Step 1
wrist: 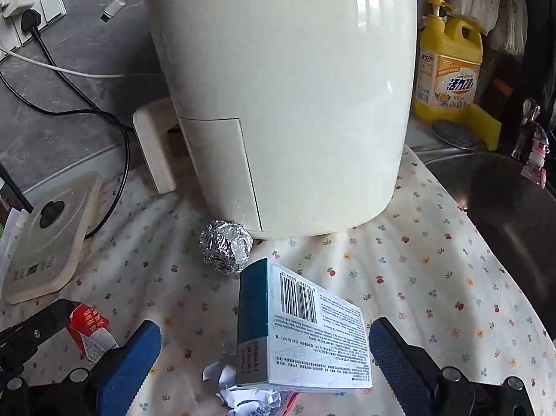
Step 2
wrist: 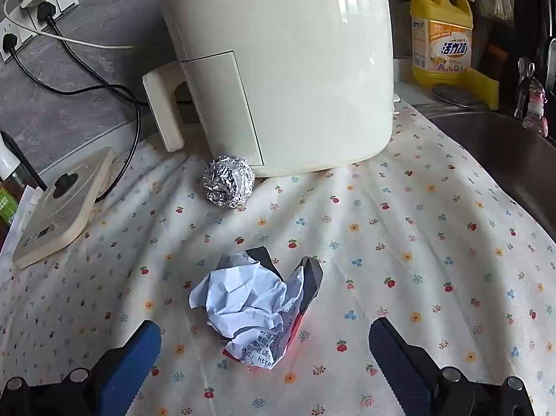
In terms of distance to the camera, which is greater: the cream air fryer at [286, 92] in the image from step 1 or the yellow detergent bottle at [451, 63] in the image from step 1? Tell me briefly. The yellow detergent bottle sits farther back.
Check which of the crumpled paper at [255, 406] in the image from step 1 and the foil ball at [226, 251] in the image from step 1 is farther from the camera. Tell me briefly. The foil ball, I'd say.
